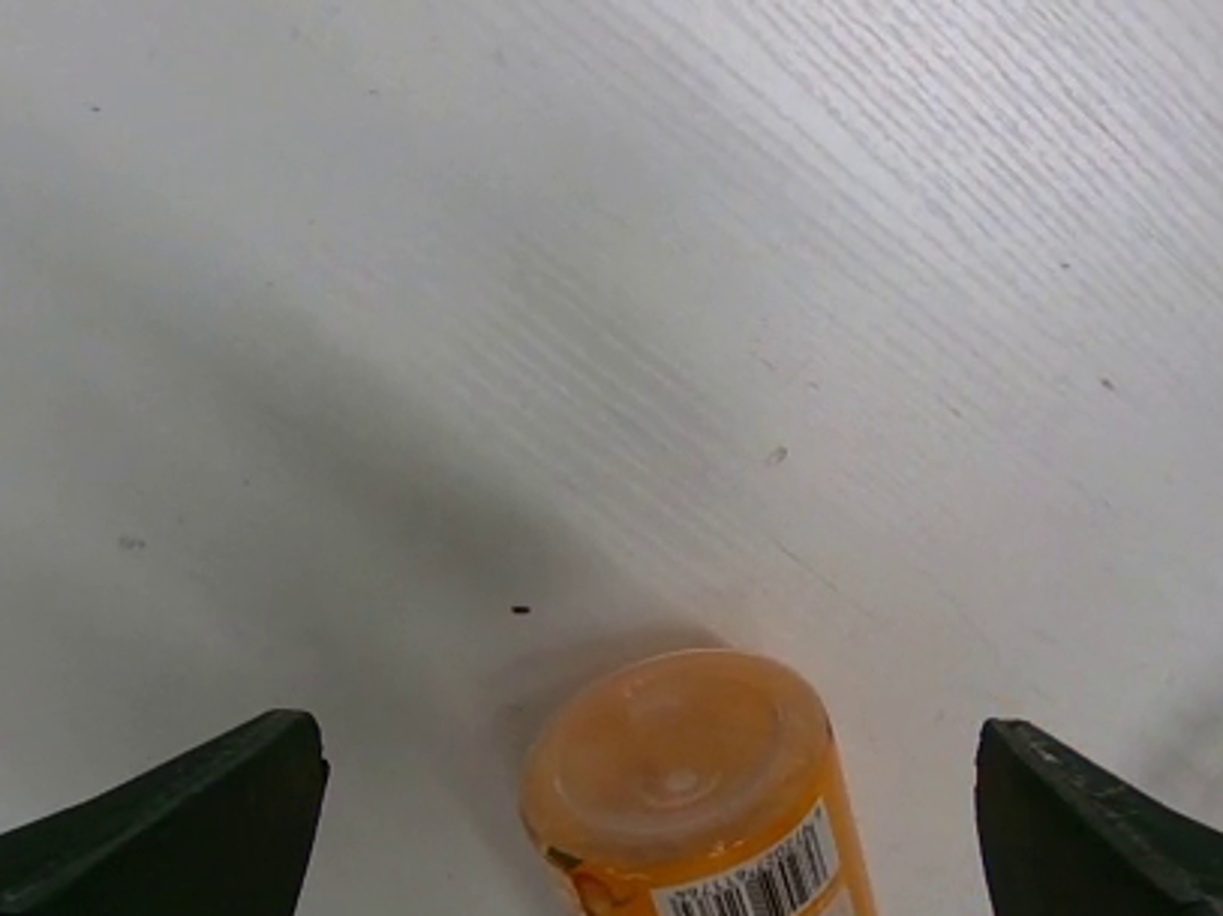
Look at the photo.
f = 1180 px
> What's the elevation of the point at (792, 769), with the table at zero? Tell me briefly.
It's 2.4 inches up.
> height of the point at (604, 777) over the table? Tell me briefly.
It's 2.0 inches up.
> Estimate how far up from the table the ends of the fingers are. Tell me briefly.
The tips are 4.7 inches up.
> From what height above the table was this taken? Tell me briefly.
The camera is at 10.0 inches.
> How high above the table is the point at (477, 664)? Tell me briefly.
It's 0.0 inches up.
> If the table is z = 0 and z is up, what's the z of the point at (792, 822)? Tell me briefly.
Its height is 2.8 inches.
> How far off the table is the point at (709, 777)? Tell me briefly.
It's 2.3 inches up.
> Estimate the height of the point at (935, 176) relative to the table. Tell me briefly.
Its height is 0.0 inches.
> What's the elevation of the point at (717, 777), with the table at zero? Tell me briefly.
Its height is 2.3 inches.
